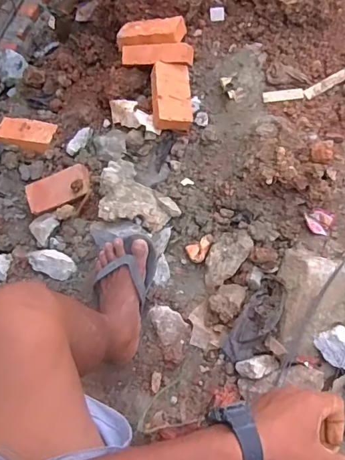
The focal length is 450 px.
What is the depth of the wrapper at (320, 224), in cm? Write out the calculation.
Edges: (303, 217), (334, 217)
True size ≈ 5.9 cm
Apparent size = 334 − 303 = 31 px
Depth = focal length × true size / apparent size = 450 × 5.9 / 31 = 85.6 cm
